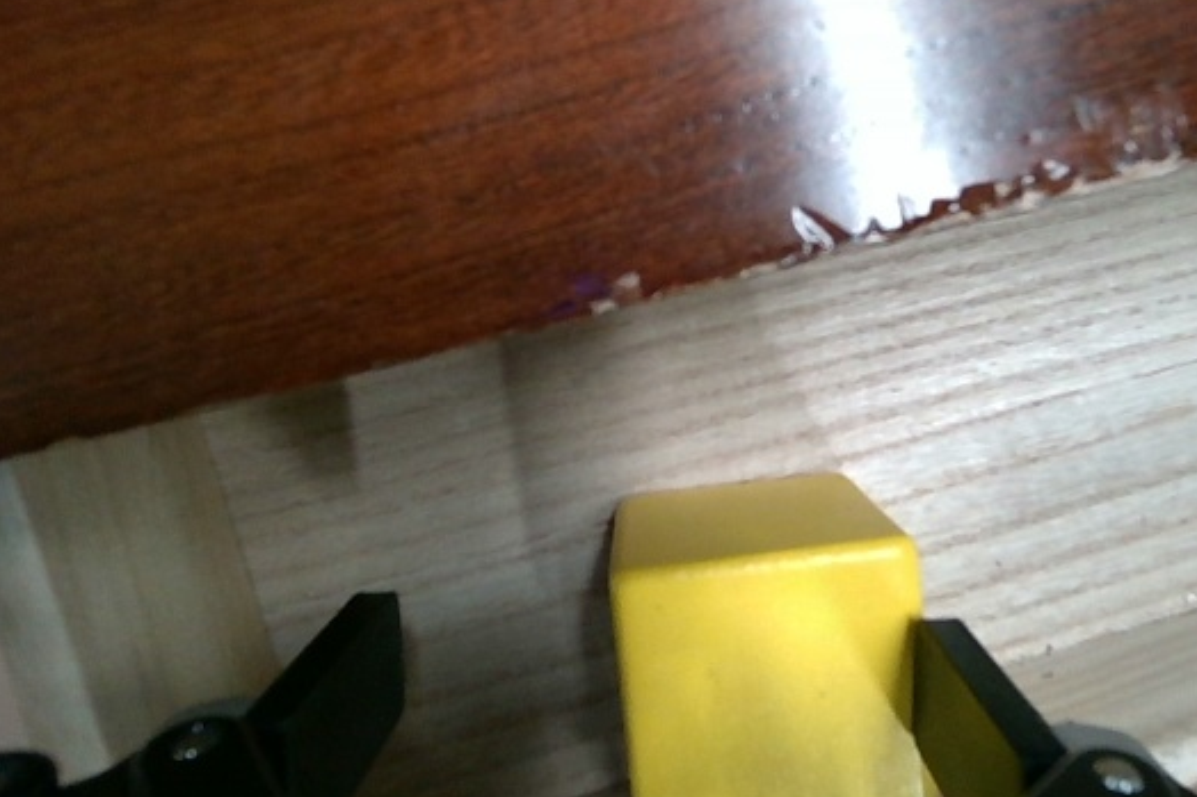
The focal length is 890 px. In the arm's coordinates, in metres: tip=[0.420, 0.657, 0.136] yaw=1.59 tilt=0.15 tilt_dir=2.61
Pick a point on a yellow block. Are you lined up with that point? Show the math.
Yellow block: at (764, 599)
Going straight down, the gripper lands at: (669, 622)
Gap right in the picture: about 0.015 m
Gap up in the picture: about 0.011 m
Picture right, in the arm's axes = (cos(yaw), sin(yaw)) = (cos(1.59), sin(1.59)) = (-0.019, 1.000)
Picture up, in the arm's axes = (-sin(yaw), cos(yaw)) = (-1.000, -0.019)
Move = gap right * picture right + gap up * picture up = 0.015 * (-0.019, 1.000) + 0.011 * (-1.000, -0.019) = (-0.011, 0.015) m
Goal = tip + move = (0.420, 0.657) + (-0.011, 0.015) = (0.409, 0.672) m
Distance to move = sqrt((-0.011)^2 + 0.015^2) = 0.019 m
Lined up (within 0.02 m)? 0.019 < 0.02, so yes
